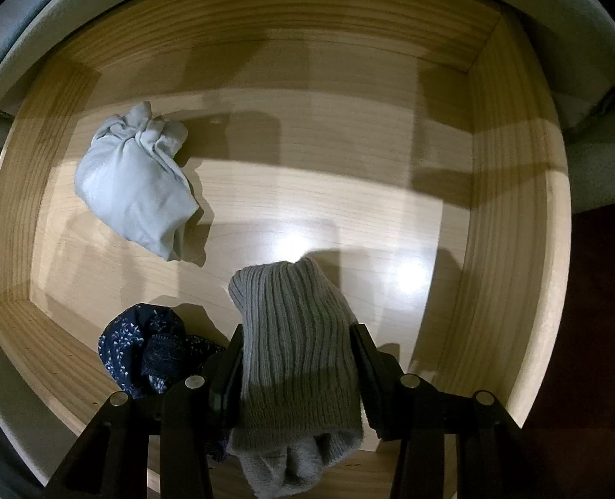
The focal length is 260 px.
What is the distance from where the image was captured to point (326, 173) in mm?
152

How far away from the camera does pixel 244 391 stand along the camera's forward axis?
76mm

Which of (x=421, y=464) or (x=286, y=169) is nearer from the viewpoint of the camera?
(x=421, y=464)

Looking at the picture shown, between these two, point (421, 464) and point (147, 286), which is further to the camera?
point (147, 286)

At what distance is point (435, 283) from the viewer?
0.144m

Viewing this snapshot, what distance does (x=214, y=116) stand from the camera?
16.3 cm

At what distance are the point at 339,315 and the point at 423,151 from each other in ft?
0.377

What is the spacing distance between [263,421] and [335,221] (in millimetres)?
110

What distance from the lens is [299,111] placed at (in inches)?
6.17

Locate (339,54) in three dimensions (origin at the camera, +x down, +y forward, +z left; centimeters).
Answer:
(-14.6, 15.8, -2.5)

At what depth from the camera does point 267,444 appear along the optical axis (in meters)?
0.064

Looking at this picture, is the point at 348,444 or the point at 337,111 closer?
the point at 348,444

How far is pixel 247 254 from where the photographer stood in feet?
0.501

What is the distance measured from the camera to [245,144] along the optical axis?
0.158 metres

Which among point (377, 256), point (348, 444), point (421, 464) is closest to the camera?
point (421, 464)

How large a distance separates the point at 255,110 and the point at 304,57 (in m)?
0.060

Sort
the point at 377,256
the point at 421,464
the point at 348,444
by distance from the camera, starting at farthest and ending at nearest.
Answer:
the point at 377,256, the point at 348,444, the point at 421,464

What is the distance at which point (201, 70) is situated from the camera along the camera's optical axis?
0.556 ft

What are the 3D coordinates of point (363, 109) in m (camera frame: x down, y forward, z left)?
(-0.090, 0.152, -0.036)

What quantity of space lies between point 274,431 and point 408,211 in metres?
0.130

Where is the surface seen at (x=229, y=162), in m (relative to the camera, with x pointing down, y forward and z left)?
(-0.056, 0.159, 0.049)

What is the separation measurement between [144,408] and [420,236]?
0.156m

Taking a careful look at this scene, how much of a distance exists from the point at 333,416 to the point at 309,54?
220mm
